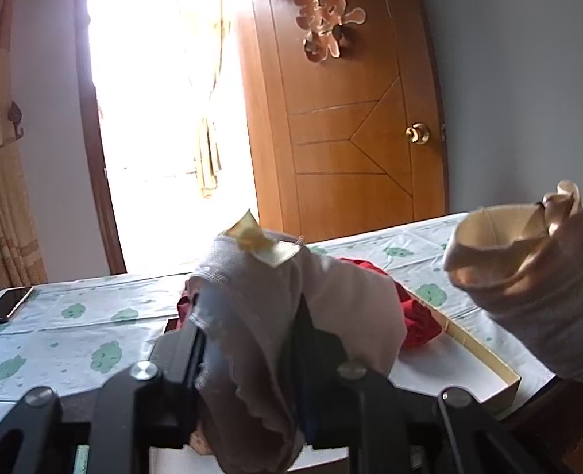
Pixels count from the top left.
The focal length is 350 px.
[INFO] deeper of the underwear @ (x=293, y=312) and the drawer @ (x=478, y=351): The drawer.
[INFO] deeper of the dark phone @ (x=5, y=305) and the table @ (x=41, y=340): The dark phone.
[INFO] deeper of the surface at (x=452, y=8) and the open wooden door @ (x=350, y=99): The open wooden door @ (x=350, y=99).
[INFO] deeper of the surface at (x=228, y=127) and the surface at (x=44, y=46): The surface at (x=228, y=127).
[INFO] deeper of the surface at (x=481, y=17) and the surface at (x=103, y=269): The surface at (x=103, y=269).
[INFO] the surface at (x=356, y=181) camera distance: 122.8 cm.
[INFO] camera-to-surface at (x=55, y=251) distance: 101.5 cm.
